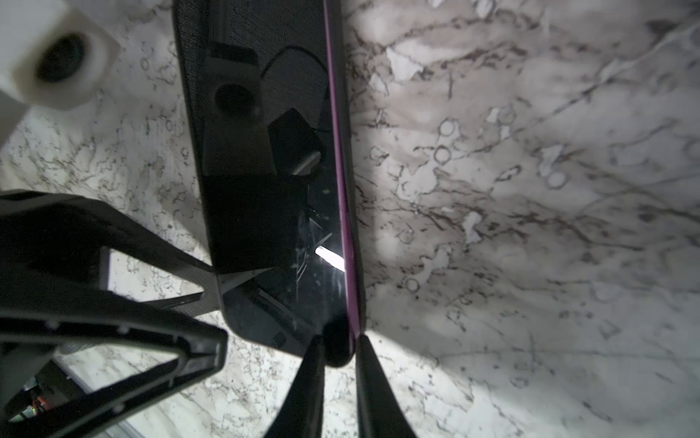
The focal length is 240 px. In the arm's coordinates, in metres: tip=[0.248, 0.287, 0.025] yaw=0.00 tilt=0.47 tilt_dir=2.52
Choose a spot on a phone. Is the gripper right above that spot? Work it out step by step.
Phone: pixel (259, 52)
Where the gripper would land: (343, 339)
Gap right in the image ≈ -0.035 m
Gap up in the image ≈ 0.105 m
Image right, in the arm's axes = (cos(yaw), sin(yaw)) = (cos(0.00), sin(0.00)) = (1.000, 0.000)
Image up, in the arm's axes = (-sin(yaw), cos(yaw)) = (0.000, 1.000)
Move = gap right × image right + gap up × image up = -0.035 × (1.000, 0.000) + 0.105 × (0.000, 1.000) = (-0.035, 0.105) m
New position = tip + move = (0.248, 0.287) + (-0.035, 0.105) = (0.213, 0.392) m
Length of the move = √((-0.035)² + 0.105²) = 0.111 m
Lined up (within 0.02 m)? 0.111 ≥ 0.02, so no
